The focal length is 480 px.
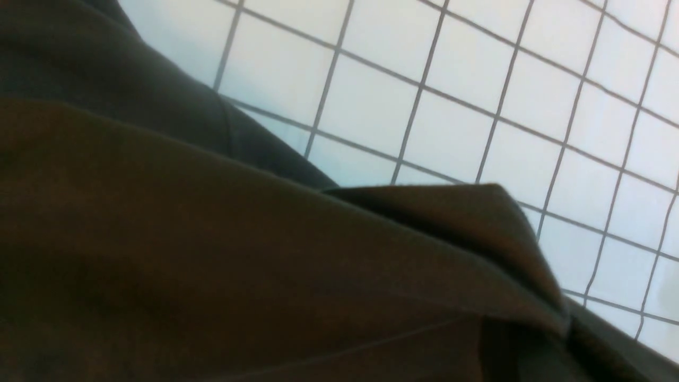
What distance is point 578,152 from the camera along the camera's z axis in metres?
0.275

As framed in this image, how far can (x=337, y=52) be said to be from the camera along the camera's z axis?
0.223 meters

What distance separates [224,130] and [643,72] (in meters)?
0.245

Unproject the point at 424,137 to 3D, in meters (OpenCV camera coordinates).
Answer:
(0.038, -0.032, 0.242)

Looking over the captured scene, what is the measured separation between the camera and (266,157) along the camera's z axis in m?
0.212

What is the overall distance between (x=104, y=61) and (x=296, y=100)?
7.8cm

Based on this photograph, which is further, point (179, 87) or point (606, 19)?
point (606, 19)

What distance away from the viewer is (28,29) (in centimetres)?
17.8

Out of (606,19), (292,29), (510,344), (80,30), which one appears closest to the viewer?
(510,344)

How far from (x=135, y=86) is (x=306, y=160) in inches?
3.00

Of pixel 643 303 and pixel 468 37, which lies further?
pixel 643 303

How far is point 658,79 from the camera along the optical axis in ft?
0.949

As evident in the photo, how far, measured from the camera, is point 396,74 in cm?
23.4

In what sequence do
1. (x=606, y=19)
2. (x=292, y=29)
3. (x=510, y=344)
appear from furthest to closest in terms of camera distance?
1. (x=606, y=19)
2. (x=292, y=29)
3. (x=510, y=344)

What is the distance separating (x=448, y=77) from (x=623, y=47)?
116 mm

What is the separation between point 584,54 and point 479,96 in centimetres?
7.2

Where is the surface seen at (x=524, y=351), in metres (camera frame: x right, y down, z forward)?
(0.032, 0.027, 0.088)

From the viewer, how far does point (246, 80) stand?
0.211 metres

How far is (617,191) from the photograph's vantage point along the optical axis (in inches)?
11.28

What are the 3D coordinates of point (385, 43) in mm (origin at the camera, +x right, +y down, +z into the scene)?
(17, -75, 231)

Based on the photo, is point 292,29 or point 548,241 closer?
point 292,29

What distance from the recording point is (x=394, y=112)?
23.5 cm

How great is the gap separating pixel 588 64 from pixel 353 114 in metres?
0.143
